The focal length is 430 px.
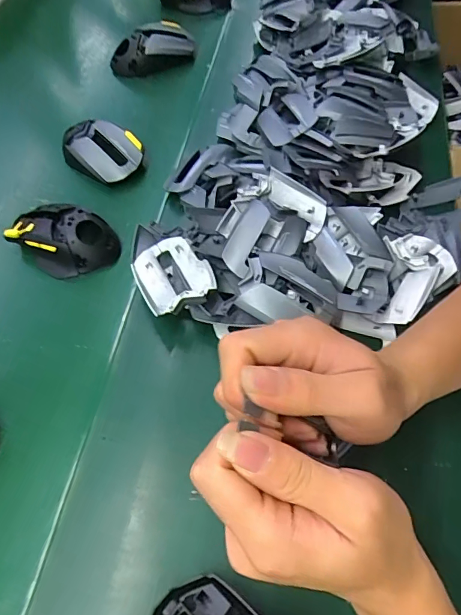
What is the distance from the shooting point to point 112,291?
41.1 centimetres

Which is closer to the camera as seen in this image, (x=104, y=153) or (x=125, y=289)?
(x=125, y=289)

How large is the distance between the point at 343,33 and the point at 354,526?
58.3cm

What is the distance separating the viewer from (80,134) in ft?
1.606

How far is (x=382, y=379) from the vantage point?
0.712 feet

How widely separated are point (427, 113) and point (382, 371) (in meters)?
0.420

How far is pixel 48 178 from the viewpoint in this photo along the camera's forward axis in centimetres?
50.7

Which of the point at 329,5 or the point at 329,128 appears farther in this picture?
the point at 329,5

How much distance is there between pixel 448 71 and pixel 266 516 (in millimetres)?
822

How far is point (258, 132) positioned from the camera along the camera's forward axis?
48.4 centimetres

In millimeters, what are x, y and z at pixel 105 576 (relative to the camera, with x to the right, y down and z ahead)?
(-83, 179, 289)

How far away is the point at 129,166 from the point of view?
47.7 centimetres

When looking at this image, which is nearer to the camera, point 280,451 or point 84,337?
point 280,451

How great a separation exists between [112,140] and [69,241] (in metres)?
0.143

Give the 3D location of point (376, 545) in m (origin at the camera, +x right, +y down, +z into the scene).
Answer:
(0.060, 0.098, 0.179)

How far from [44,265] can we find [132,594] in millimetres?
297

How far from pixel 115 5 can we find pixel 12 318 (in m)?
1.405

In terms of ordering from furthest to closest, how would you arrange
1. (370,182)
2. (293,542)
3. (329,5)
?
(329,5) → (370,182) → (293,542)

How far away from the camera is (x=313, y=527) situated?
180 millimetres

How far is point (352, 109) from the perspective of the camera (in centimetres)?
46.1

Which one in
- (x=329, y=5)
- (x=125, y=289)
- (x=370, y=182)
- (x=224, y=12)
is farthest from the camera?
(x=224, y=12)

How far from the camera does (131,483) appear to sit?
0.317 meters

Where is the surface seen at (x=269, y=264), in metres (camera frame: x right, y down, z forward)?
(0.032, -0.035, 0.356)
